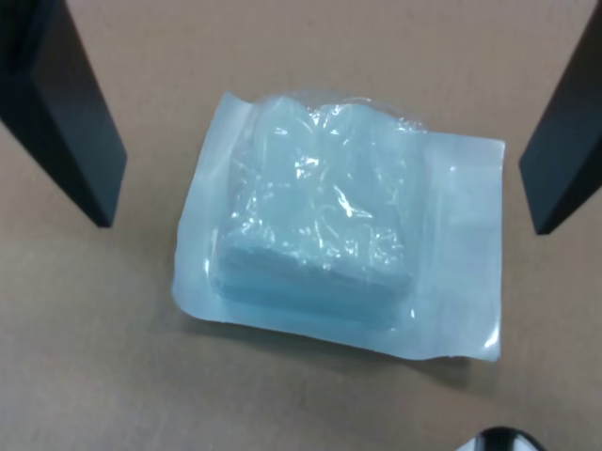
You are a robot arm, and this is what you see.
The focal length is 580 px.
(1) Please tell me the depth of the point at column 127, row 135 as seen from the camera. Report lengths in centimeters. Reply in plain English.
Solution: It's 17.7 cm away.
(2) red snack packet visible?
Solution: No
